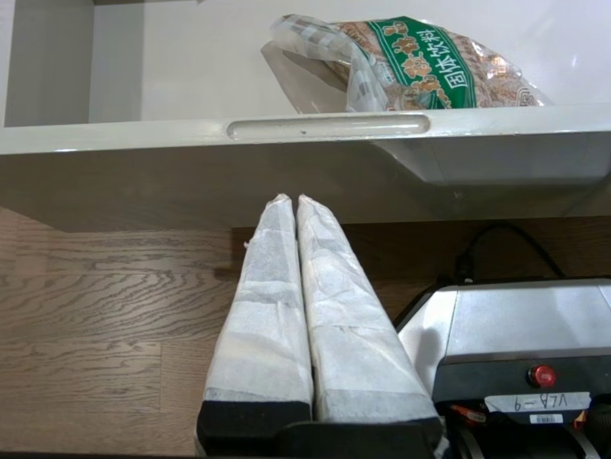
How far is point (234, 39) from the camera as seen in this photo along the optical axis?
520 mm

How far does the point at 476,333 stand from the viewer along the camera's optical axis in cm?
60.5

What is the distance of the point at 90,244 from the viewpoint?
0.847m

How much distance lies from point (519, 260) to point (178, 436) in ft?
2.392

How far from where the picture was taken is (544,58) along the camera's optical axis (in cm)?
53.9

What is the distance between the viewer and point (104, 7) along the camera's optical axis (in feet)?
1.701

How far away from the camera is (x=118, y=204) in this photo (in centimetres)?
37.2

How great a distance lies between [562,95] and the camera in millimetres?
532

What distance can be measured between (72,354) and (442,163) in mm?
781

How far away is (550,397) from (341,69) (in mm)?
492

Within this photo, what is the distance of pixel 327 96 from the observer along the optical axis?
512 millimetres

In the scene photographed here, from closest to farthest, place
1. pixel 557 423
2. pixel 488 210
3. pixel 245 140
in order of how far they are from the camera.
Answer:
pixel 245 140 → pixel 488 210 → pixel 557 423

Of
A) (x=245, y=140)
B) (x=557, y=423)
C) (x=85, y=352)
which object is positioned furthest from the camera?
(x=85, y=352)

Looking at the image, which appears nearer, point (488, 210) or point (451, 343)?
point (488, 210)

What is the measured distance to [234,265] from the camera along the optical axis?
0.849 meters

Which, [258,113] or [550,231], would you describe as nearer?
[258,113]

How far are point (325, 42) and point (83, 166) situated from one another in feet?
0.862

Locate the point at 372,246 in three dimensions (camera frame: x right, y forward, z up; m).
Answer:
(0.129, 0.879, -0.033)

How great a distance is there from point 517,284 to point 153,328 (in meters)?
0.620

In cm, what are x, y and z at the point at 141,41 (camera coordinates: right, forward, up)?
(-19.8, 51.3, 22.7)

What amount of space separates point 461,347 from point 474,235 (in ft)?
1.148

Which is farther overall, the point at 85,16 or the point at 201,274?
the point at 201,274

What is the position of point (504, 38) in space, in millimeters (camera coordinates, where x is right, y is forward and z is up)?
(230, 541, 223)
